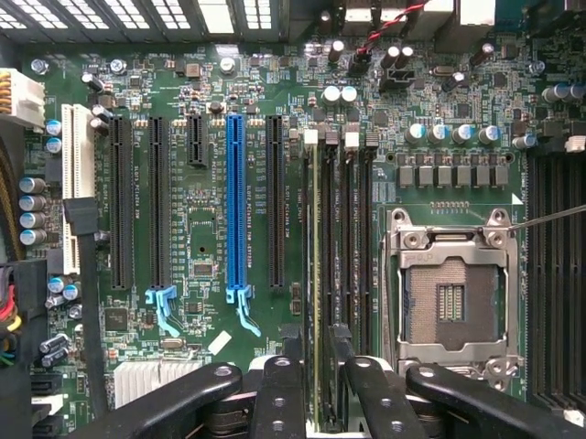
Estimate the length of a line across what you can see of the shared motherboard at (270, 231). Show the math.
Physical span ≈ 26.3 cm
Opposite edges: (21, 236), (506, 227)
Span in pixels = sqrt((506 - 21)^2 + (236 - 227)^2) = 485 px
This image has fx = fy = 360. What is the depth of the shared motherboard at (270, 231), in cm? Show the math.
Depth = focal length * physical span / span in pixels = 360 * 26.3 / 485 = 19.5 cm
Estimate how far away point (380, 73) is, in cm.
20.0
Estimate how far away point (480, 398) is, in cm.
8.8
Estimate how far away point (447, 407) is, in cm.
9.2
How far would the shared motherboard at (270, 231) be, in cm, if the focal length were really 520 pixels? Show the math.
Depth = focal length * physical span / span in pixels = 520 * 26.3 / 485 = 28.2 cm
